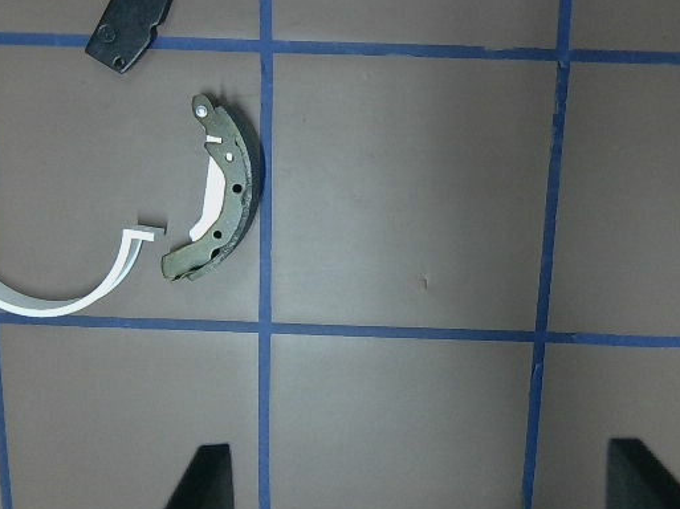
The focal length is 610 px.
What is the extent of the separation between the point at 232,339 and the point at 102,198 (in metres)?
0.16

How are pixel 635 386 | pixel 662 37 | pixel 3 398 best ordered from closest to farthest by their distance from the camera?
pixel 662 37 → pixel 635 386 → pixel 3 398

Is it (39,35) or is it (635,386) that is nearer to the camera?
(39,35)

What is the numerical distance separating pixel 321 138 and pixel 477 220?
0.487 feet

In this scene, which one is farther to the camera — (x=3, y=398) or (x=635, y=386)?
(x=3, y=398)

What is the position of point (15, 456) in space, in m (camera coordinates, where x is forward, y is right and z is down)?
(0.585, -0.298, 0.186)

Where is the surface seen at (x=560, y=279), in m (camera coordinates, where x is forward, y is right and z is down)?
(0.521, 0.189, 0.021)

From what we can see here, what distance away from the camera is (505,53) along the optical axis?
19.06 inches

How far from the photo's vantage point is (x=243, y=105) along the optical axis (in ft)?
1.66

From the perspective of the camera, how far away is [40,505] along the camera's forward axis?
0.59 meters

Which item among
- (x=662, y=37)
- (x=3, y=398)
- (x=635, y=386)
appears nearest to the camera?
(x=662, y=37)

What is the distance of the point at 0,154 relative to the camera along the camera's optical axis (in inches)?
20.70

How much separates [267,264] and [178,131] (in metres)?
0.13

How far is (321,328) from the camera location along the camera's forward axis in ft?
1.78

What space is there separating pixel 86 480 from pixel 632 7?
0.63 meters

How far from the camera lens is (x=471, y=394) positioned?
548 mm

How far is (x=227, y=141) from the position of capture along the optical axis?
0.49 metres

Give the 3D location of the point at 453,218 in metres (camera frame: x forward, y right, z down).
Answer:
(0.515, 0.096, -0.031)

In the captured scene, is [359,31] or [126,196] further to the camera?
[126,196]

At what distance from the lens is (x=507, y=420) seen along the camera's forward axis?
55.1 centimetres

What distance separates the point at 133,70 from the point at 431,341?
1.108ft

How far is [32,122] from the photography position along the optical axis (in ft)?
1.70

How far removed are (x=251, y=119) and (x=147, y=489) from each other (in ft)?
1.16
